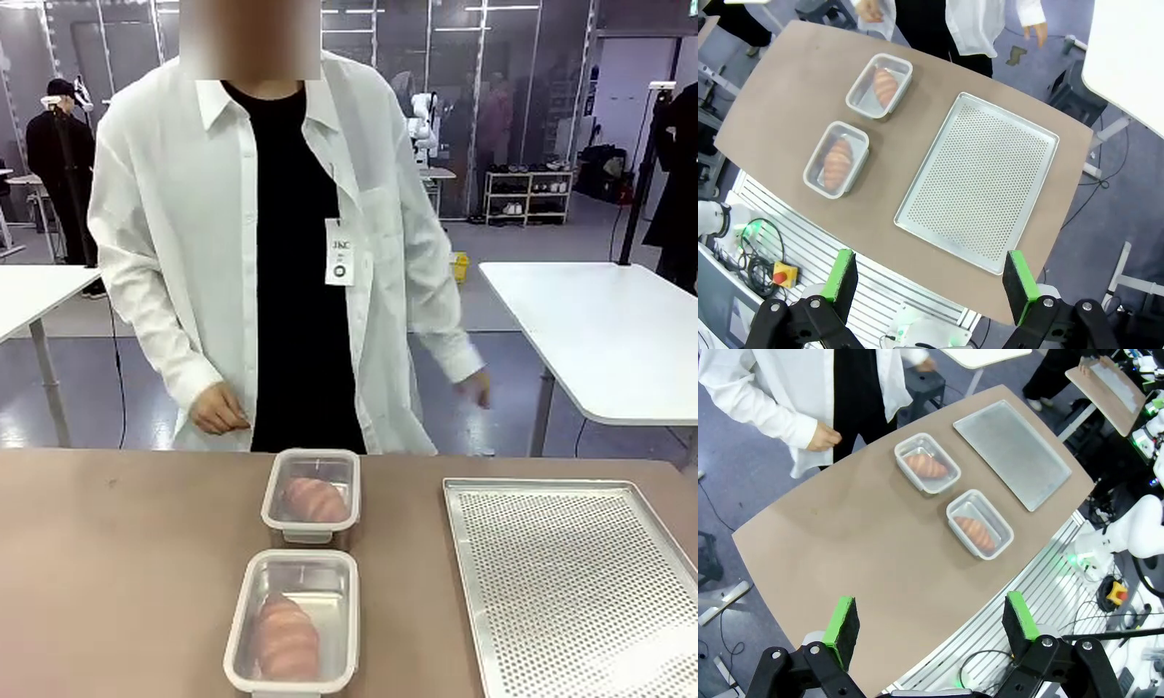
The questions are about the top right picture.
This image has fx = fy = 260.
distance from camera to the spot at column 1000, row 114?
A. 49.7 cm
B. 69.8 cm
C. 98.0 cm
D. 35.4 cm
B.
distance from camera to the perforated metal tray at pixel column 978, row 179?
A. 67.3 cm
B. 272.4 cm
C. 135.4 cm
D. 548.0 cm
A.
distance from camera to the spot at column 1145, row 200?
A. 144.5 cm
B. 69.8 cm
A.
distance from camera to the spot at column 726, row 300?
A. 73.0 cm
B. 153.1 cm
A.
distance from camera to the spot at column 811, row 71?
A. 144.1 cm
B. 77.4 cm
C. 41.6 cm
B.
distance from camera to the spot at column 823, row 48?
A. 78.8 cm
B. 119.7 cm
A.
